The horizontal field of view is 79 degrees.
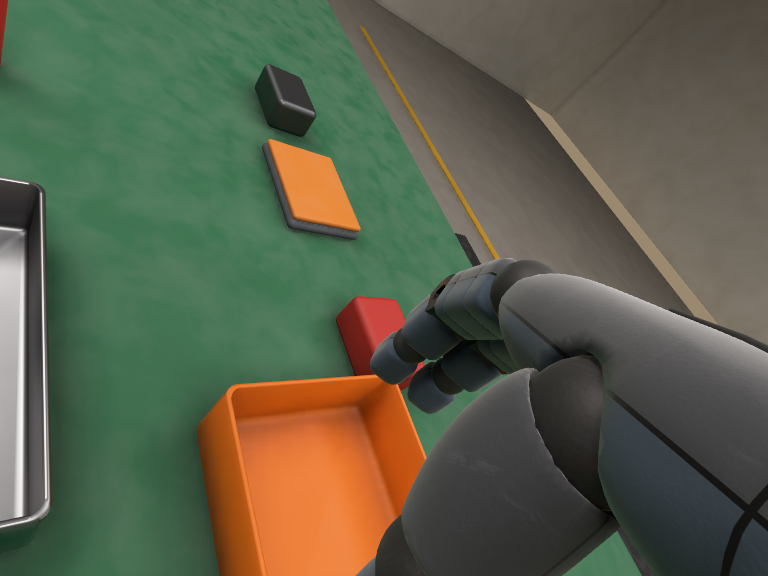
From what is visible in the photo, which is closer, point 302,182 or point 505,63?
point 302,182

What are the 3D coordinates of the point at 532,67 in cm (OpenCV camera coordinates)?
(211.3, -313.7, 660.1)

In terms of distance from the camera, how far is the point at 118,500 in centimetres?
27.8

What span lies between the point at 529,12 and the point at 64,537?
6.932m

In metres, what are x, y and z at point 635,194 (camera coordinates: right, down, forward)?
(3.541, -1.317, 6.534)

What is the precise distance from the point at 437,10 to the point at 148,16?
18.474ft

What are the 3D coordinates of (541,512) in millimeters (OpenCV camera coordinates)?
(22, 32, 65)

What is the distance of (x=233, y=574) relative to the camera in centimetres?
26.8

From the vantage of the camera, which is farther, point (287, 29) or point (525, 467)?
point (287, 29)

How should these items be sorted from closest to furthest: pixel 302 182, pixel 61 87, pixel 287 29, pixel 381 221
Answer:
pixel 61 87 < pixel 302 182 < pixel 381 221 < pixel 287 29

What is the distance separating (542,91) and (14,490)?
7.936 metres

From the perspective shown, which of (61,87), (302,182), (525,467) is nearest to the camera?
(525,467)

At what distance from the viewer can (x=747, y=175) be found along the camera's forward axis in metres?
5.601

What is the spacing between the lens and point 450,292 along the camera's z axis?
143 mm

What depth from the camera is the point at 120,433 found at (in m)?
0.300

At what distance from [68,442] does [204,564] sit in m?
0.111

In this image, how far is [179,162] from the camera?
1.582ft

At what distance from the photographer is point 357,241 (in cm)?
59.0

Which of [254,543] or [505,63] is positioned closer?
[254,543]

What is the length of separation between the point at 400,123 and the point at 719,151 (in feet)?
15.824

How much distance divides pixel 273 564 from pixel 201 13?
0.747m

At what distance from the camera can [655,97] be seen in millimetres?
6432

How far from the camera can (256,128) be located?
0.606 m
